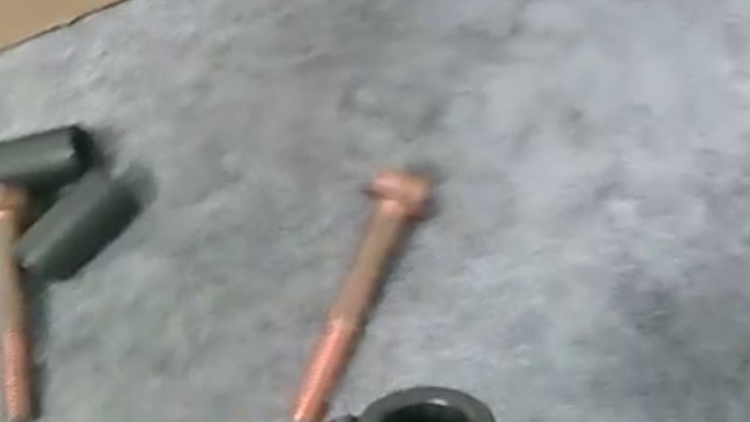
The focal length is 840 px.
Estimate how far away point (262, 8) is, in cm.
28.3
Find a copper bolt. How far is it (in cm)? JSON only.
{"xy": [0, 210], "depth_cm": 26.0}
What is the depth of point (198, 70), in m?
0.280
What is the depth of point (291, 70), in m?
0.272
